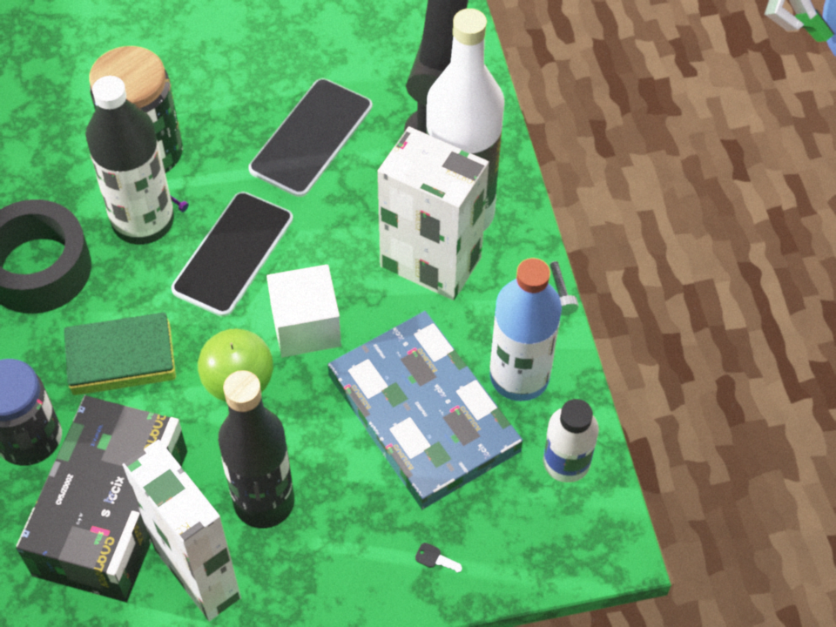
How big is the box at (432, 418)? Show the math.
Actual size ~ 18.0 cm
Endpoints: (376, 337), (474, 478)
Size in the image = sqrt((474 - 376)**2 + (478 - 337)**2) = 172 px
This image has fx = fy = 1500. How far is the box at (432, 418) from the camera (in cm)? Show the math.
Depth = focal length * actual size / size in the image = 1500 * 18.0 / 172 = 157.0 cm
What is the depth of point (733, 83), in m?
2.892
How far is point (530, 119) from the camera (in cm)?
284.2
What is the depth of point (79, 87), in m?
1.728
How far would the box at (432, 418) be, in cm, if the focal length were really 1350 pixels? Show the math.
Depth = focal length * actual size / size in the image = 1350 * 18.0 / 172 = 141.3 cm
